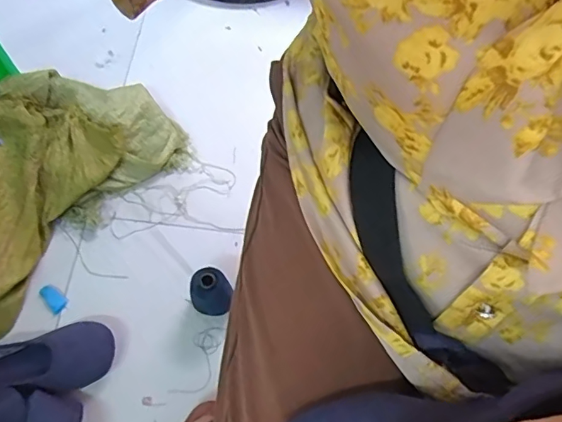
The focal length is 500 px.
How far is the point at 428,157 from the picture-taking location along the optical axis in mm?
233

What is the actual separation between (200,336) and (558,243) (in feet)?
2.187

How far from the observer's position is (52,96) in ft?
2.956

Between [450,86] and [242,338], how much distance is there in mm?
220

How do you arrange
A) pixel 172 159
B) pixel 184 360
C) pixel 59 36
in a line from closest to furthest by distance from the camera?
1. pixel 184 360
2. pixel 172 159
3. pixel 59 36

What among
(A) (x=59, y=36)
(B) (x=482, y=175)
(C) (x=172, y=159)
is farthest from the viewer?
(A) (x=59, y=36)

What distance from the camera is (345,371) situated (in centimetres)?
32.1

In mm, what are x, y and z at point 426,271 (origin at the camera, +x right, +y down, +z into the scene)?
(87, 37, 307)

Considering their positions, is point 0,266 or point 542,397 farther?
point 0,266

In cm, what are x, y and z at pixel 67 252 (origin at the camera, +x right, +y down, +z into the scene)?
(-37.5, 7.2, 84.9)

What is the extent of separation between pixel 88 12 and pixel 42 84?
0.223 m

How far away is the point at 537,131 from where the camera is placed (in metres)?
0.190

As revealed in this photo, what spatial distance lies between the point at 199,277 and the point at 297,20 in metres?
0.655

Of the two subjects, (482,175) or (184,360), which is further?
(184,360)

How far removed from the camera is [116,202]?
0.891 meters

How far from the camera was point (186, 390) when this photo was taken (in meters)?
0.772

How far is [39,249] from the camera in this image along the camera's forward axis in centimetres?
83.4

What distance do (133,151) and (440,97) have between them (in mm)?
778

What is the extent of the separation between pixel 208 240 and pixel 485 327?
0.621 metres

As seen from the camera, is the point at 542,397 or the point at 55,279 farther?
the point at 55,279

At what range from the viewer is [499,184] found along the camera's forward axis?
20.7 centimetres

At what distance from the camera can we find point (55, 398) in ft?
2.342

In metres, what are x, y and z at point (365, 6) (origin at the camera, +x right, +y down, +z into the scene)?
(0.032, -0.079, 0.196)
